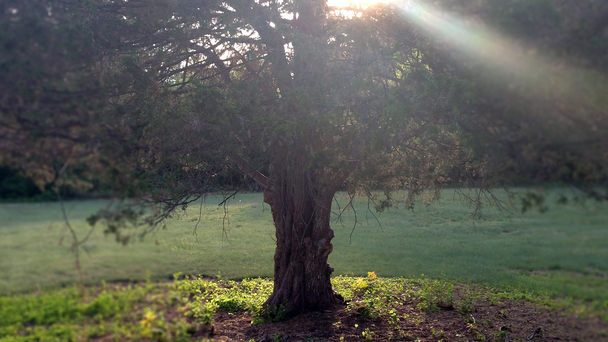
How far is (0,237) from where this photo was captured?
2978 mm

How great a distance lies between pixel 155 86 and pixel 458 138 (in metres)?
3.79

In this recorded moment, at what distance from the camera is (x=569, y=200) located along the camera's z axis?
2878 mm

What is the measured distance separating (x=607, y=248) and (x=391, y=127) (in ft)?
9.73

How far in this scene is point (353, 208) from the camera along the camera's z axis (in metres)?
6.72

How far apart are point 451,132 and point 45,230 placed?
4638 millimetres

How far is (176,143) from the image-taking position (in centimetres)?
557

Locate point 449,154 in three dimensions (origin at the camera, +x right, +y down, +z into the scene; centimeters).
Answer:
(211, -24, 658)

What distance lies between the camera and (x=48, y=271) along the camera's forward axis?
2.99m

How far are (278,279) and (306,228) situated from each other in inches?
45.3

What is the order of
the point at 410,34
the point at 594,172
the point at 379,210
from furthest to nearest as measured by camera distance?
the point at 379,210, the point at 410,34, the point at 594,172

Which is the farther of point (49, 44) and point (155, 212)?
point (155, 212)

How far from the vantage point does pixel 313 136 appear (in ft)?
18.7

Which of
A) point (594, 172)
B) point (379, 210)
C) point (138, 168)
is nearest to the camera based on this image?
point (594, 172)

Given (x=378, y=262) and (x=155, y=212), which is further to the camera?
(x=378, y=262)

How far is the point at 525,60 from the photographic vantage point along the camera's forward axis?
2.96 metres

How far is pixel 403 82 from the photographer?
574cm

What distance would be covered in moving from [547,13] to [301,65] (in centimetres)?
343

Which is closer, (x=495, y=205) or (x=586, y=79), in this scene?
(x=586, y=79)

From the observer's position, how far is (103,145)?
3345 millimetres

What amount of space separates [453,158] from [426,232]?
8.08 m

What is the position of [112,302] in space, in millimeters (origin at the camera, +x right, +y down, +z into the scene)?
(-1249, 862, 2980)

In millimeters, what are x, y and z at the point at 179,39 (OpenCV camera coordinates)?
(-1647, -1749, 6033)
